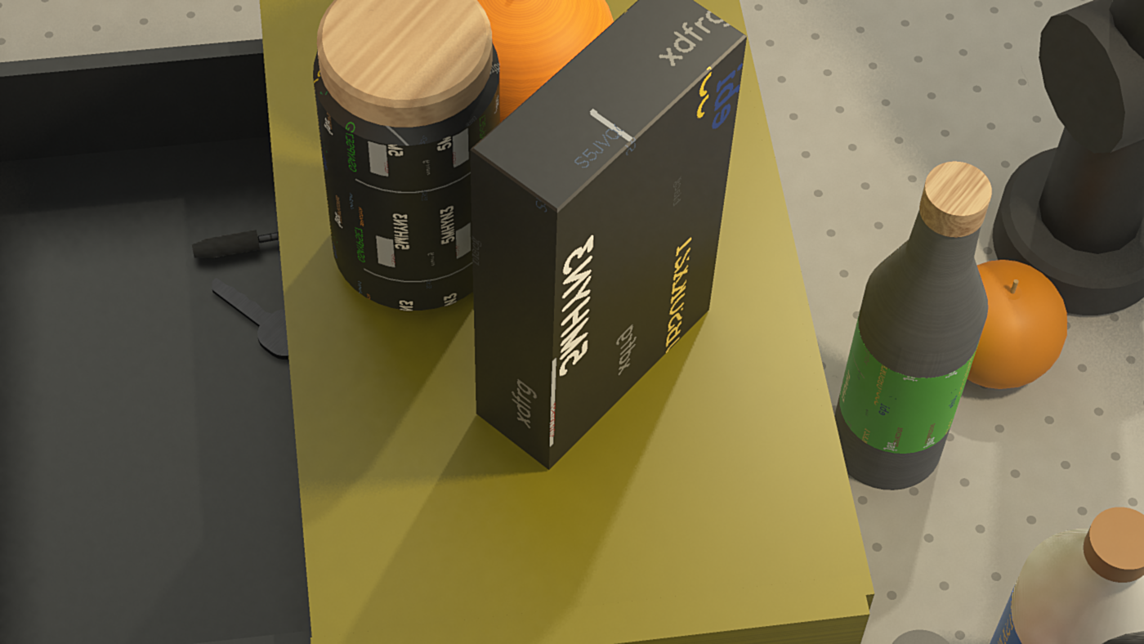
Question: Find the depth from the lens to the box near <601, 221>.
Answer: 75.3 cm.

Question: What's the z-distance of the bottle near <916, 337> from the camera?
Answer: 108.5 cm.

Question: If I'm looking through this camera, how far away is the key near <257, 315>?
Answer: 100.3 cm.

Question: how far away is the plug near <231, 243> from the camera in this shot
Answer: 101.6 cm.

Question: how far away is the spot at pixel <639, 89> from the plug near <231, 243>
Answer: 32.4 cm.

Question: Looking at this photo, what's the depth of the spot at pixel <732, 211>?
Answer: 92.9 cm.

